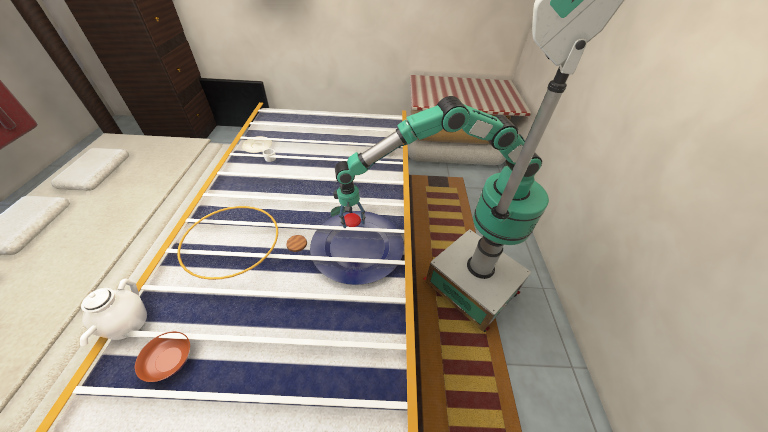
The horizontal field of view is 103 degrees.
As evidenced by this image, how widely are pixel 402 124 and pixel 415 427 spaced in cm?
112.5

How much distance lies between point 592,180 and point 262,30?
3.421m

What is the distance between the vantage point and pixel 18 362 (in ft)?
4.951

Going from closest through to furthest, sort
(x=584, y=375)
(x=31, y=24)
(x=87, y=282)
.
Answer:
(x=87, y=282)
(x=584, y=375)
(x=31, y=24)

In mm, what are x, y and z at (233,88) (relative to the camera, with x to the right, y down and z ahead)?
(-1754, -1486, 3562)

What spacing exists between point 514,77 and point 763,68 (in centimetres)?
252.6

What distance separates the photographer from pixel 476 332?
2.148 metres

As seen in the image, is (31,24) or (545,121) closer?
(545,121)

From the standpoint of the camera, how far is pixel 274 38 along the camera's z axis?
3.298 m

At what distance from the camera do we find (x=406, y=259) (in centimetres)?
155.8

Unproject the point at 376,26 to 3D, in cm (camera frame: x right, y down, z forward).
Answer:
(-7.8, -197.5, 318.4)

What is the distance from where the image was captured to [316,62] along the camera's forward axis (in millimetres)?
3462

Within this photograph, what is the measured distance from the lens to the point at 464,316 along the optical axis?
7.306ft

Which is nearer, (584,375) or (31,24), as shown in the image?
(584,375)

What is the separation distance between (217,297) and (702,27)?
256.4cm

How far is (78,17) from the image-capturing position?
2.660 meters

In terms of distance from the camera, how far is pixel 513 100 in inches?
123.94

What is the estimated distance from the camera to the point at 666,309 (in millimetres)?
1508

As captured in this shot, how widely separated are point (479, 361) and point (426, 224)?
124.2 centimetres

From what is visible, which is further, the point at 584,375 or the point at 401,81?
the point at 401,81

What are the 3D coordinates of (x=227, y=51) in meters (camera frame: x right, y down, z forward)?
(-1.746, -1.835, 3.409)

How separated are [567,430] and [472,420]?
1.859 feet

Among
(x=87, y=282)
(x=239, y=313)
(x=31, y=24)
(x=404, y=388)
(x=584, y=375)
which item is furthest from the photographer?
(x=31, y=24)
